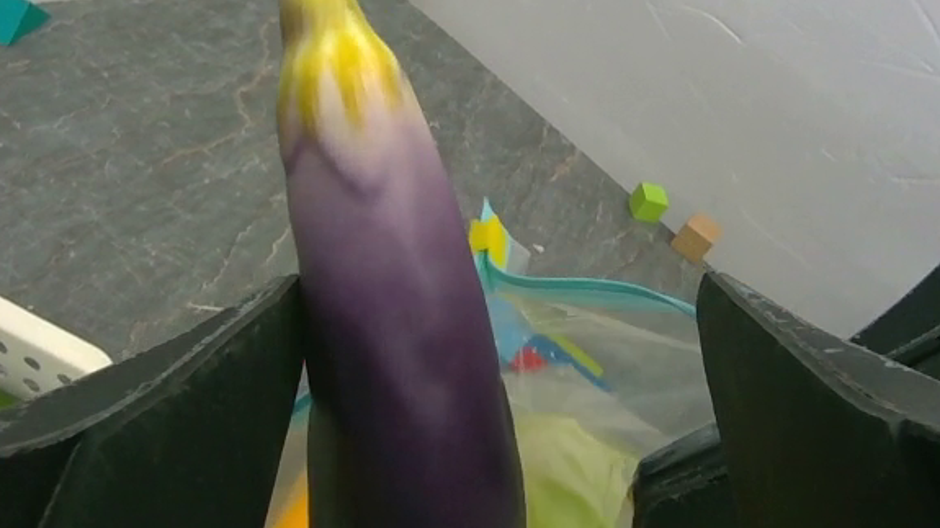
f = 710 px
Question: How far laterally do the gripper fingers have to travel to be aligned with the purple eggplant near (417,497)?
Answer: 1.5 centimetres left

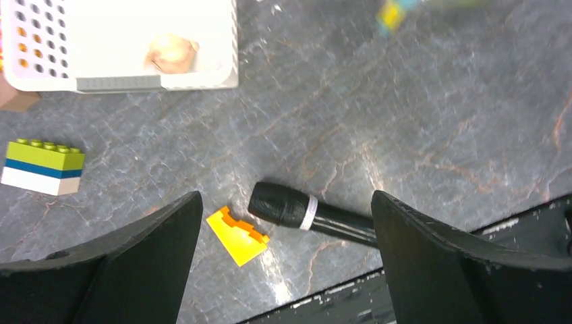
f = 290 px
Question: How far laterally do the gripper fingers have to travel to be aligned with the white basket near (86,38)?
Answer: 23.7 centimetres left

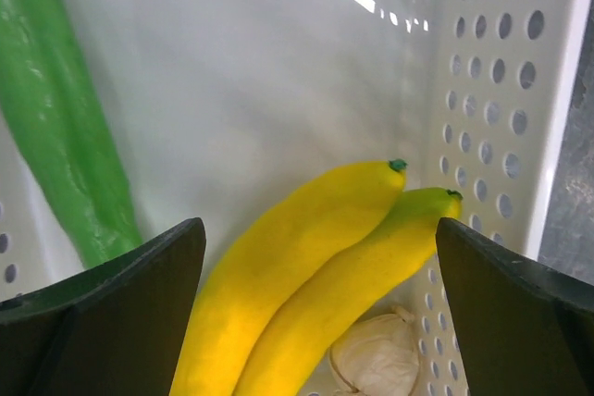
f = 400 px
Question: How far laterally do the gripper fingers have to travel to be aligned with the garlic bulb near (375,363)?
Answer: 2.6 centimetres right

